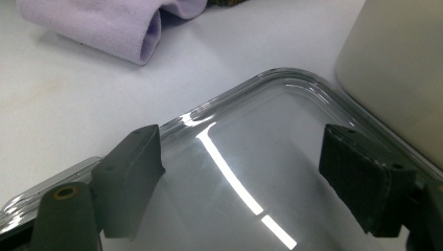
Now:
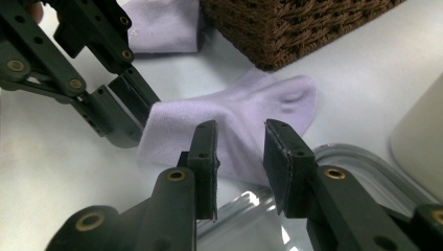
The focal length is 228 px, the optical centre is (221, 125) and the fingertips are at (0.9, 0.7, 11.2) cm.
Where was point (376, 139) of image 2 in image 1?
[324, 66]
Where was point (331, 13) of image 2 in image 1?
out of view
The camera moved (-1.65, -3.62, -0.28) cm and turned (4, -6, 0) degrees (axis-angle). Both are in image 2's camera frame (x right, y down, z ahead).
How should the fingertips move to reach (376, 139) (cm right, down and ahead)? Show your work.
Same point in image 1: (324, 66)
Lens distortion: small
Corrected for the turn = (324, 66) rotated by (-4, 6, 0) degrees = (352, 80)
Disparity in y = 80 − 139 = -59 px
Pixels from centre = 80 − 125 = -45 px
Depth = (focal length × move down − pixels from centre × move ahead) ÷ disparity = (228 × (-3.62) − (-45) × (-0.28)) ÷ (-59) = (-825.36 − 12.6) ÷ (-59) = -837.96 ÷ (-59) = 14.2 cm
Right of the camera = (x − centre x) × depth ÷ focal length = (376 − 221) × 14.2 ÷ 228 = 9.7 cm
Down from the camera = (y − centre y) × depth ÷ focal length = (139 − 125) × 14.2 ÷ 228 = 0.9 cm
Offset = (right, down, depth) − fingertips = (9.7, 0.9, 14.2) − (0.9, 0.7, 11.2) = (8.8, 0.2, 3.0) cm
If I closed now, would that point be between the fingertips? no
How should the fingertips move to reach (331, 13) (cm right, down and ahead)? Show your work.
Same point in image 1: out of view, so can't triangulate
Depth ≈ 16.8 cm
Right of the camera = (x − centre x) × depth ÷ focal length = (331 − 221) × 16.8 ÷ 228 = 8.1 cm
Down from the camera = (y − centre y) × depth ÷ focal length = (13 − 125) × 16.8 ÷ 228 = -8.3 cm
Offset = (right, down, depth) − fingertips = (8.1, -8.3, 16.8) − (0.9, 0.7, 11.2) = (7.2, -9.0, 5.6) cm
If I closed now, would that point be between the fingertips? no
